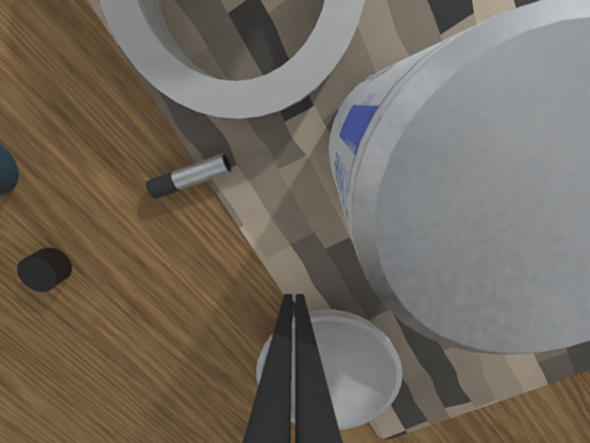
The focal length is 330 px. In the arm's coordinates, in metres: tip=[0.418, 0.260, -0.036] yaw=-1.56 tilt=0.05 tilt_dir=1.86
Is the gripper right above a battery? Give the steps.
Battery: at (188, 175)
Spot straight below the gripper: (299, 239)
Gap right in the picture ≈ -0.056 m
Gap up in the picture ≈ 0.038 m
Picture right, in the arm's axes = (cos(yaw), sin(yaw)) = (cos(-1.56), sin(-1.56)) = (0.011, -1.000)
Picture up, in the arm's axes = (-sin(yaw), cos(yaw)) = (1.000, 0.011)
Move = gap right · picture right + gap up · picture up = -0.056 · (0.011, -1.000) + 0.038 · (1.000, 0.011) = (0.037, 0.056) m
New position = tip + move = (0.418, 0.260) + (0.037, 0.056) = (0.455, 0.316) m
Length of the move = √(0.037² + 0.056²) = 0.067 m
Lined up (within 0.02 m)? 0.067 ≥ 0.02, so no
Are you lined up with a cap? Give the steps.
Cap: at (44, 269)
Spot straight below the gripper: (299, 239)
Gap right in the picture ≈ -0.144 m
Gap up in the picture ≈ -0.016 m
Picture right, in the arm's axes = (cos(yaw), sin(yaw)) = (cos(-1.56), sin(-1.56)) = (0.011, -1.000)
Picture up, in the arm's axes = (-sin(yaw), cos(yaw)) = (1.000, 0.011)
Move = gap right · picture right + gap up · picture up = -0.144 · (0.011, -1.000) + (-0.016) · (1.000, 0.011) = (-0.018, 0.144) m
New position = tip + move = (0.418, 0.260) + (-0.018, 0.144) = (0.400, 0.404) m
Length of the move = √((-0.018)² + 0.144²) = 0.145 m
Lined up (within 0.02 m)? 0.145 ≥ 0.02, so no
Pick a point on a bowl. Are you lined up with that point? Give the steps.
Bowl: at (351, 366)
Spot straight below the gripper: (299, 239)
Gap right in the picture ≈ 0.034 m
Gap up in the picture ≈ -0.084 m
Picture right, in the arm's axes = (cos(yaw), sin(yaw)) = (cos(-1.56), sin(-1.56)) = (0.011, -1.000)
Picture up, in the arm's axes = (-sin(yaw), cos(yaw)) = (1.000, 0.011)
Move = gap right · picture right + gap up · picture up = 0.034 · (0.011, -1.000) + (-0.084) · (1.000, 0.011) = (-0.084, -0.035) m
New position = tip + move = (0.418, 0.260) + (-0.084, -0.035) = (0.334, 0.225) m
Length of the move = √((-0.084)² + (-0.035)²) = 0.091 m
Lined up (within 0.02 m)? 0.091 ≥ 0.02, so no
